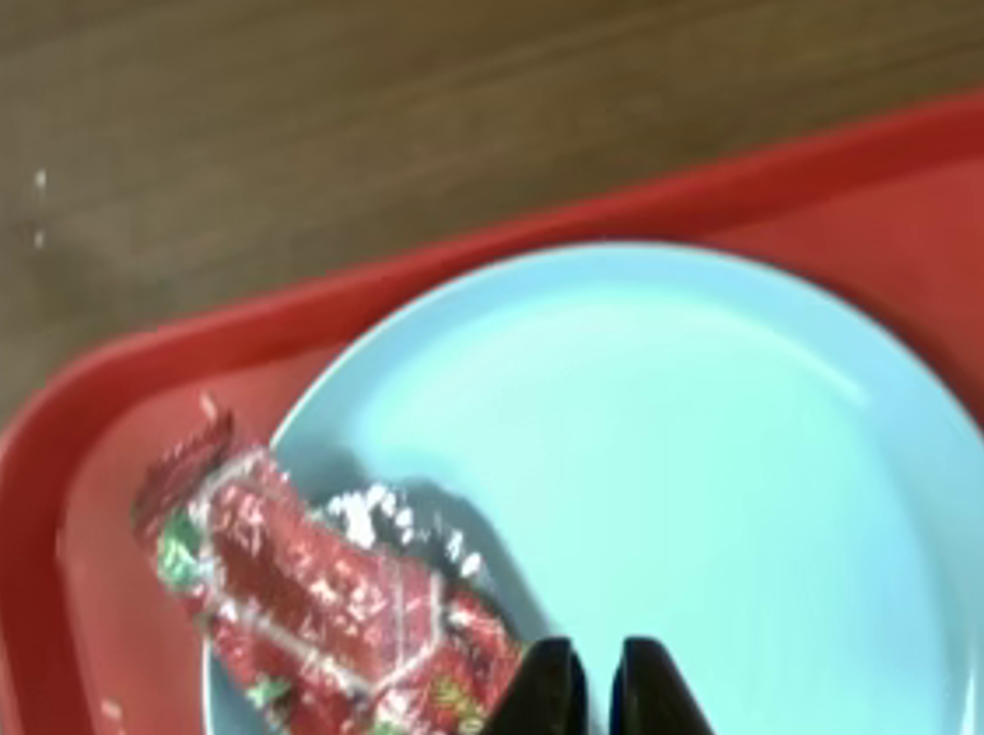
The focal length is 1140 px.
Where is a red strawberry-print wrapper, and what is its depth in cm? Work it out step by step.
Pixel: (362, 638)
Opposite edges: (242, 688), (461, 532)
Apparent size = sqrt((461 - 242)**2 + (688 - 532)**2) = 269 px
True size ~ 5.9 cm
Depth = focal length * true size / apparent size = 1140 * 5.9 / 269 = 25.0 cm
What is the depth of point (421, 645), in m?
0.259
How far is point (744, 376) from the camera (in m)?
0.271
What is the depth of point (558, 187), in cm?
28.5
